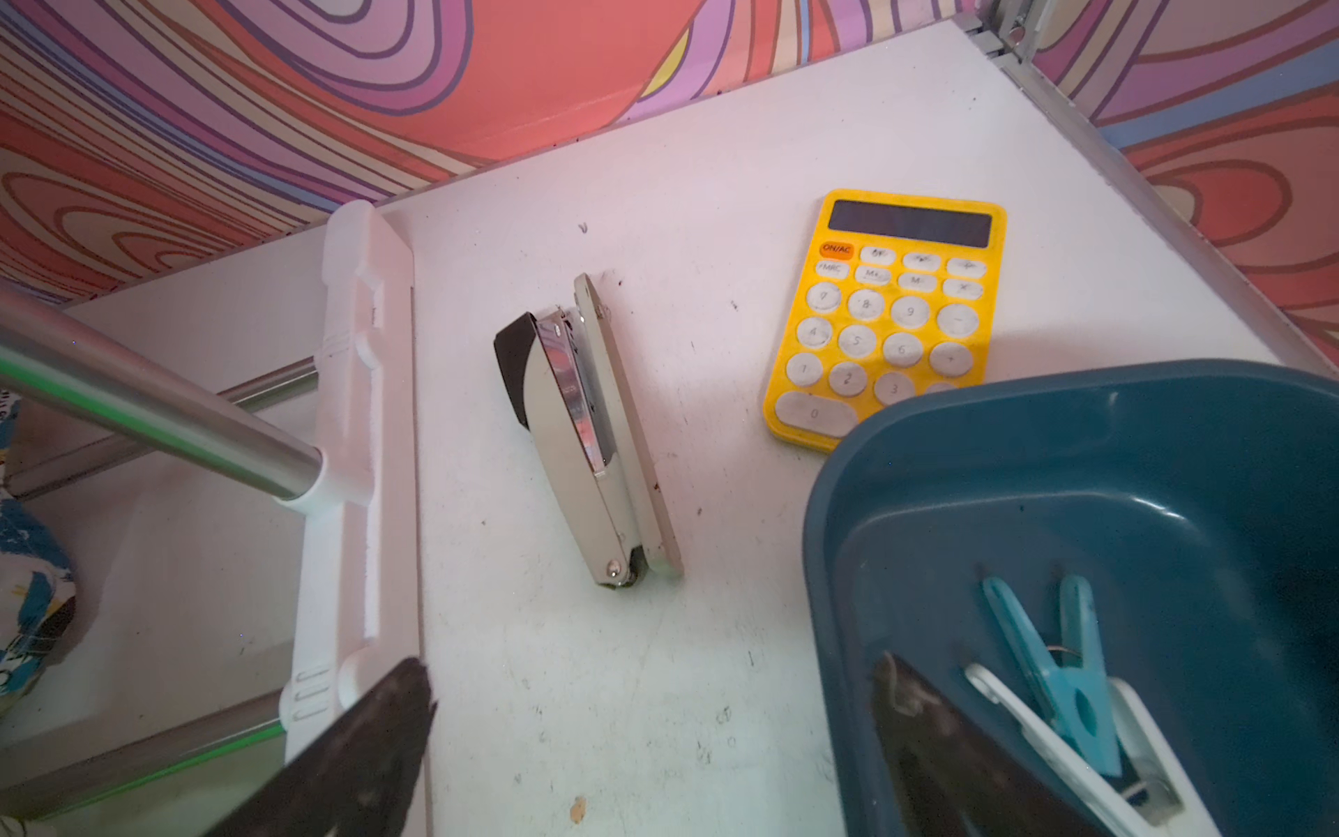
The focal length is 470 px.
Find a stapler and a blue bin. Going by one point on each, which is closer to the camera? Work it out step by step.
Stapler: at (565, 379), depth ≈ 23.2 cm
Blue bin: at (1155, 478), depth ≈ 17.1 cm
Depths: 17.1 < 23.2
Closer to the camera: blue bin
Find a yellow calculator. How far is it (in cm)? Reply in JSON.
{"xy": [886, 338], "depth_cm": 22.0}
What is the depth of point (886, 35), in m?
0.367
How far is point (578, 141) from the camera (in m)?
0.378
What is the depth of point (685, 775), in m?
0.174
